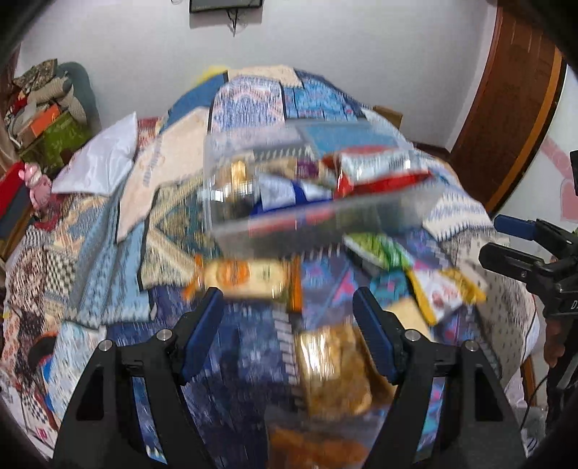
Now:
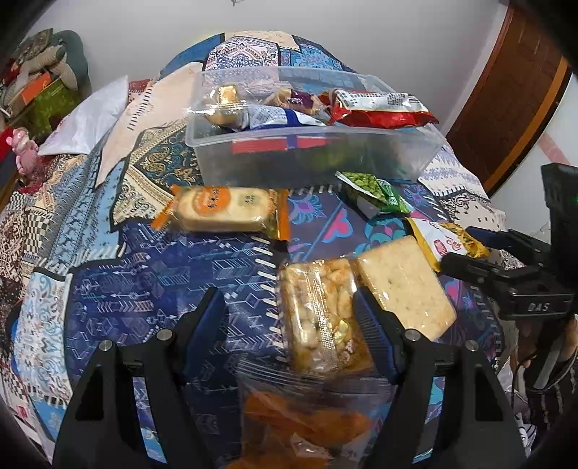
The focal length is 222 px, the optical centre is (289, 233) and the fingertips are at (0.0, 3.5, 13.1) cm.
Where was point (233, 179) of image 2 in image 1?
[250, 252]
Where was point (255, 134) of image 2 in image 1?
[268, 217]
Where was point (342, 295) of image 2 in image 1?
[344, 355]
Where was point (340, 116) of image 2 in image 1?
[344, 190]
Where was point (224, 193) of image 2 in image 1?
[243, 269]
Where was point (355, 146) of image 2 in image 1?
[359, 210]
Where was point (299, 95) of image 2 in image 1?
[305, 163]
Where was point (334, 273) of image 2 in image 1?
[339, 336]
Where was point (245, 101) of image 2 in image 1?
[255, 175]
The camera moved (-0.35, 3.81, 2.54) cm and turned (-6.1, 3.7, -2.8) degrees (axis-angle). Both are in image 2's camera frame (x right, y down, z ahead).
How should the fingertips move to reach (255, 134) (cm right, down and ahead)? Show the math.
Same point in image 1: (268, 217)
Lens distortion: too large to triangulate
Estimated depth ≈ 13.8 cm
Right of the camera ≈ -2.3 cm
Down from the camera ≈ -6.7 cm
Offset = (right, down, depth) - fingertips = (-2.3, -6.7, 13.8) - (0.0, 3.5, 13.1) = (-2.3, -10.2, 0.7) cm
Between the fingers? no
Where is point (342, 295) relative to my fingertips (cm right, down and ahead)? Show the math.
Same point in image 1: (344, 355)
Lens distortion: too large to triangulate
Estimated depth ≈ 12.0 cm
Right of the camera ≈ 3.0 cm
Down from the camera ≈ 3.5 cm
Offset = (right, down, depth) - fingertips = (3.0, 3.5, 12.0) - (0.0, 3.5, 13.1) = (3.0, 0.0, -1.1) cm
Between the fingers? maybe
